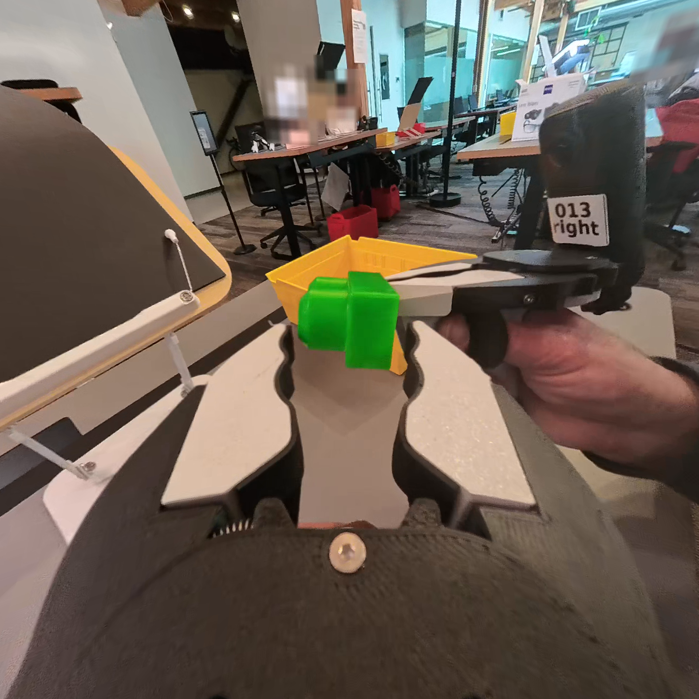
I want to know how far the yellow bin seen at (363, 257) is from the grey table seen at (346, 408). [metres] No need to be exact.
It's about 0.36 m.
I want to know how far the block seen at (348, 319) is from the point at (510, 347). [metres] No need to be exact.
It's about 0.10 m.
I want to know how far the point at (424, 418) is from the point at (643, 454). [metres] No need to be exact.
It's about 0.19 m.
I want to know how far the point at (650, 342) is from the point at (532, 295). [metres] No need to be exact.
It's about 0.41 m.
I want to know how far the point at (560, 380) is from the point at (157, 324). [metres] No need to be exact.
It's about 0.33 m.
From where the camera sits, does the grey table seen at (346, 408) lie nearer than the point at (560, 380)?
Nope
